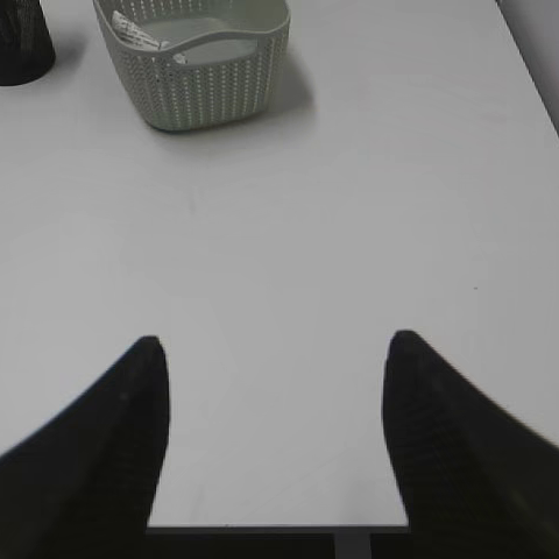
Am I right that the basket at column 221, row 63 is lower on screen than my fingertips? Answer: No.
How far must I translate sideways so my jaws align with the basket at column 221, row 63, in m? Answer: Left 0.038 metres.
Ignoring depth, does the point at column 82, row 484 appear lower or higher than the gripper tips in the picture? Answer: Lower.
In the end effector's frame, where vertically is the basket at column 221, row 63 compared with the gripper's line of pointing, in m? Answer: Up 0.027 metres.
